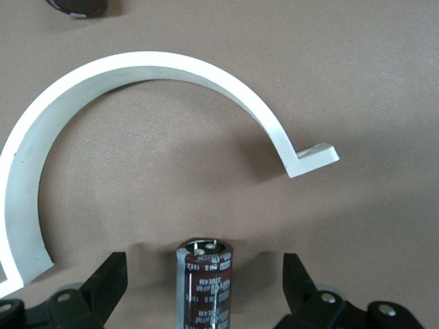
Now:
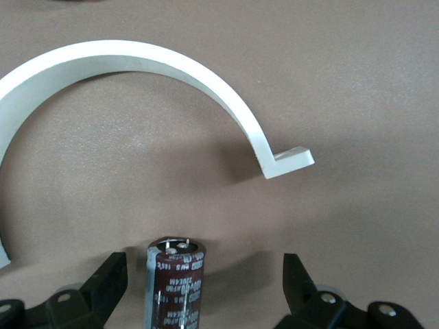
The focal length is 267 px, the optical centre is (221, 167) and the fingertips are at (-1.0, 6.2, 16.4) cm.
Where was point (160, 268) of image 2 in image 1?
[190, 268]
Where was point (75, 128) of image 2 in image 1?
[103, 138]
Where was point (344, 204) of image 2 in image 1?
[374, 199]
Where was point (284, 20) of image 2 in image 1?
[301, 15]
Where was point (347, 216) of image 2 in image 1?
[378, 212]
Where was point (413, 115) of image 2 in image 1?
out of view
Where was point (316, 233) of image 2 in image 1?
[345, 230]
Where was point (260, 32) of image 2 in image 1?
[277, 30]
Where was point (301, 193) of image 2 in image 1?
[327, 190]
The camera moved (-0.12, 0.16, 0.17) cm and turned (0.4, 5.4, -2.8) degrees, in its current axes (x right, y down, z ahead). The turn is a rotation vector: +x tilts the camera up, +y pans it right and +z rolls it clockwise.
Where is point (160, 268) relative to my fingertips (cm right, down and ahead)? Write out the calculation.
In image 1: (190, 268)
Lens distortion: small
Without the rotation = (190, 268) rotated by (-0.4, -5.4, 2.8) degrees = (159, 270)
Disparity in y = 270 - 268 = 2 px, too small to triangulate
Estimated depth ~ 12.6 cm
Right of the camera = (x - centre x) * depth / focal length = (160 - 221) * 12.6 / 267 = -2.9 cm
Down from the camera = (y - centre y) * depth / focal length = (268 - 167) * 12.6 / 267 = 4.8 cm
Offset = (right, down, depth) - fingertips = (-2.9, 4.8, 12.6) - (-1.0, 6.2, 16.4) = (-1.9, -1.4, -3.8) cm
Between the fingers? maybe
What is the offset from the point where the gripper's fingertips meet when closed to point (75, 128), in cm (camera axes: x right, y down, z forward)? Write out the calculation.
In image 1: (103, 138)
Lens distortion: small
Without the rotation = (103, 138) rotated by (-0.4, -5.4, 2.8) degrees = (73, 132)
Disparity in y = 132 - 128 = 4 px, too small to triangulate
Estimated depth ~ 14.6 cm
Right of the camera = (x - centre x) * depth / focal length = (75 - 221) * 14.6 / 267 = -8.0 cm
Down from the camera = (y - centre y) * depth / focal length = (128 - 167) * 14.6 / 267 = -2.1 cm
Offset = (right, down, depth) - fingertips = (-8.0, -2.1, 14.6) - (-1.0, 6.2, 16.4) = (-7.0, -8.3, -1.8) cm
Between the fingers? no
